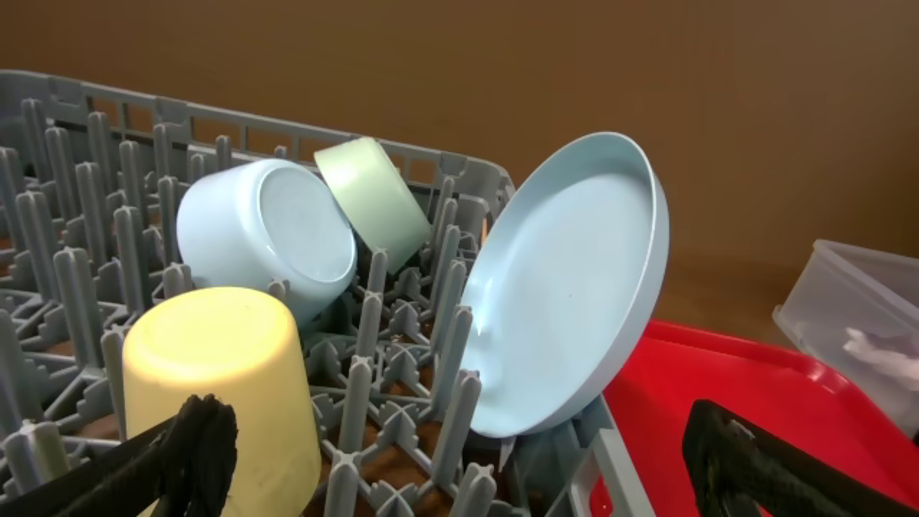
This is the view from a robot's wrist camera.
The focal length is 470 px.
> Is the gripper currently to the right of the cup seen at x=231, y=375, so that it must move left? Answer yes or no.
Yes
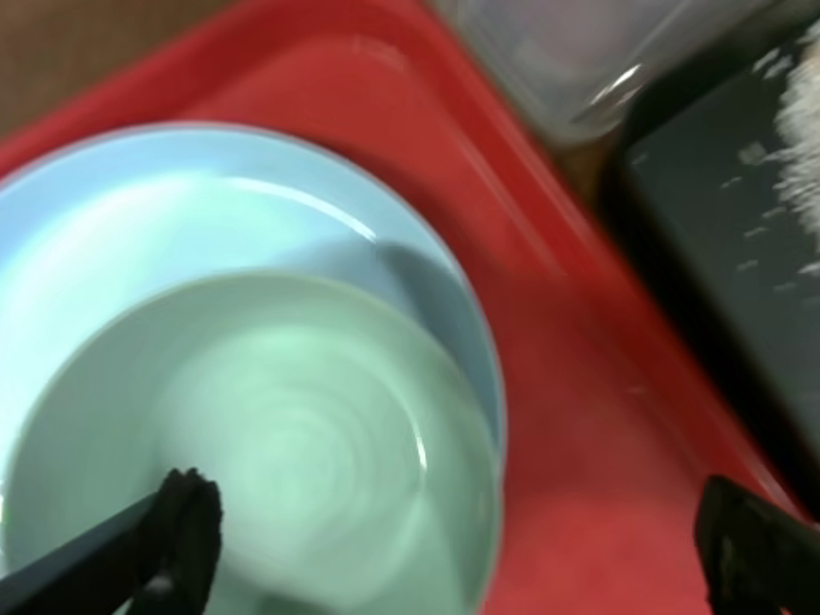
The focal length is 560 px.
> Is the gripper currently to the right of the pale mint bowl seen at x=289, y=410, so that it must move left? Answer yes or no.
Yes
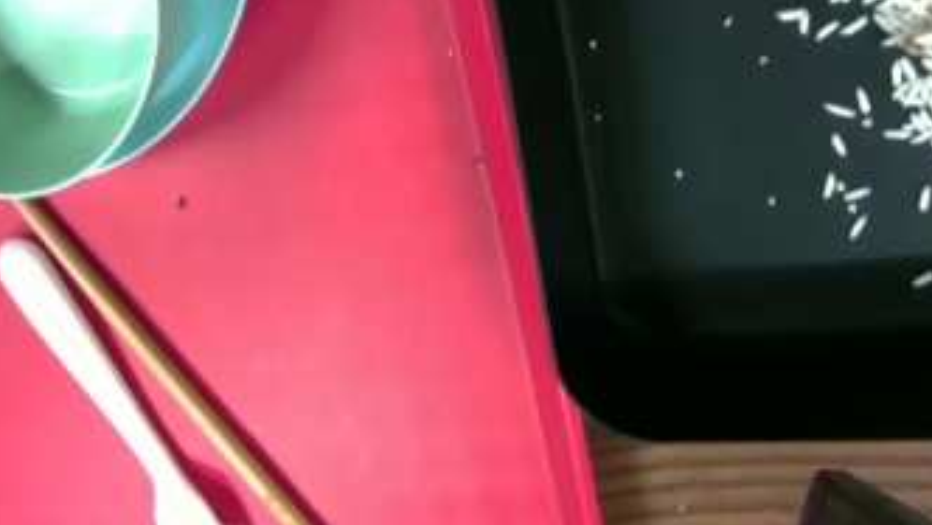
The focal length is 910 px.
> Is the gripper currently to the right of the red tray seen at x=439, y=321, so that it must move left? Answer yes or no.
No
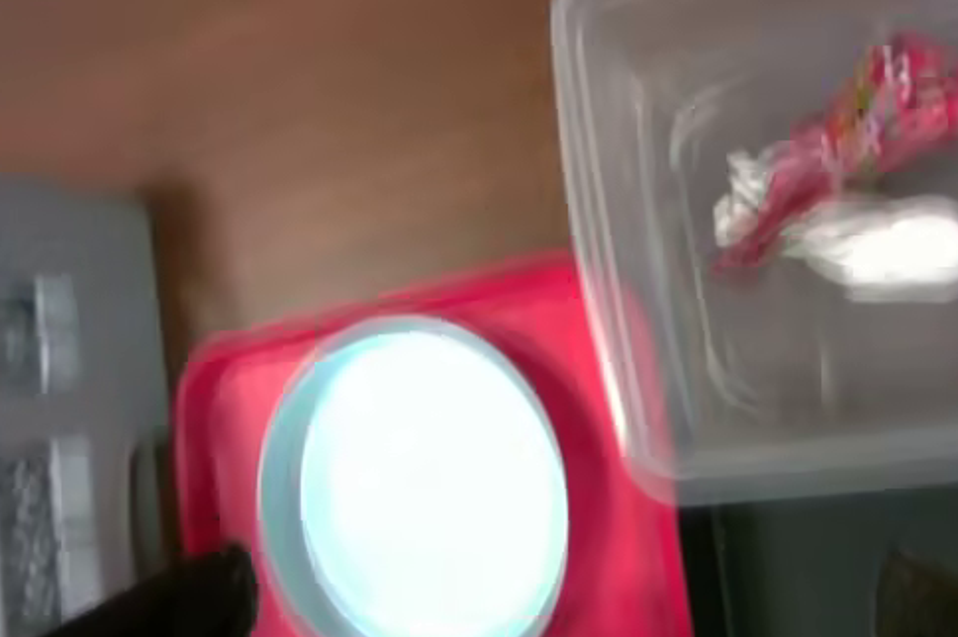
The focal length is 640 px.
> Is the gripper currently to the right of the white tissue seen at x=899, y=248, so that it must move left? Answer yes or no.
No
